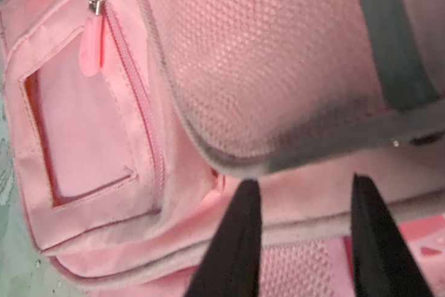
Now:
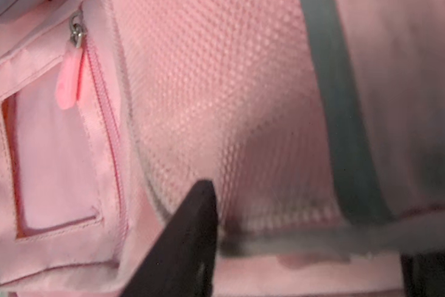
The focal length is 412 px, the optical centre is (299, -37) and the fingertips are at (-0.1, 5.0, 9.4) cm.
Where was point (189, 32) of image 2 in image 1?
out of view
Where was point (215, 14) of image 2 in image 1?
out of view
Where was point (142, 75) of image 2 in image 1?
[173, 20]
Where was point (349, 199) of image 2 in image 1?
[394, 87]
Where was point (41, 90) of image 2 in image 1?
[63, 66]
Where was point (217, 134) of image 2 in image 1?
[254, 61]
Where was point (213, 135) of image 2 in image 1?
[251, 63]
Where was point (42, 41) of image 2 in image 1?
[60, 15]
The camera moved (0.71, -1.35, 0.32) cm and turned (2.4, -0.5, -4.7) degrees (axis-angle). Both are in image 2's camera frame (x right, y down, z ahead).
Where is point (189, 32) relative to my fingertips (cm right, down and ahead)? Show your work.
Match in image 1: out of view, so can't triangulate
Depth by eye ≈ 10.7 cm
Right of the camera = (x - centre x) * depth / focal length = (189 - 299) * 10.7 / 412 = -2.9 cm
Down from the camera = (y - centre y) * depth / focal length = (32 - (-37)) * 10.7 / 412 = 1.8 cm
Offset = (right, down, depth) - fingertips = (-2.9, 1.8, 10.7) - (-0.1, 5.0, 9.4) = (-2.8, -3.2, 1.3) cm
Would the fingertips close on that exact spot? no
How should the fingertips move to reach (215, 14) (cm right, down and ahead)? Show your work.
Match in image 1: out of view, so can't triangulate
Depth by eye ≈ 10.0 cm
Right of the camera = (x - centre x) * depth / focal length = (215 - 299) * 10.0 / 412 = -2.0 cm
Down from the camera = (y - centre y) * depth / focal length = (14 - (-37)) * 10.0 / 412 = 1.2 cm
Offset = (right, down, depth) - fingertips = (-2.0, 1.2, 10.0) - (-0.1, 5.0, 9.4) = (-1.9, -3.8, 0.6) cm
Would the fingertips close on that exact spot? no
